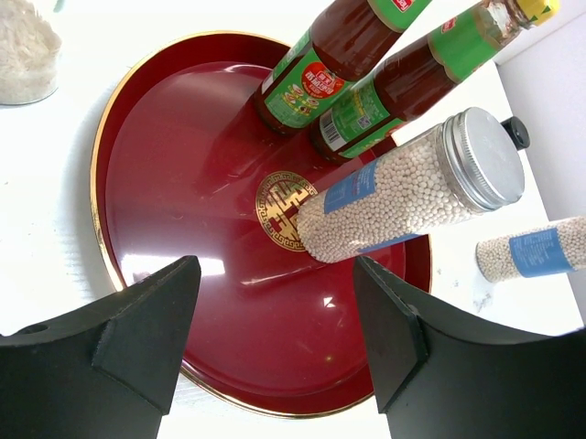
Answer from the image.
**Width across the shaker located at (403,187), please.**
0.055 m

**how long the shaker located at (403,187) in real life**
0.155 m

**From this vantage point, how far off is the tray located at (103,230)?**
0.195 m

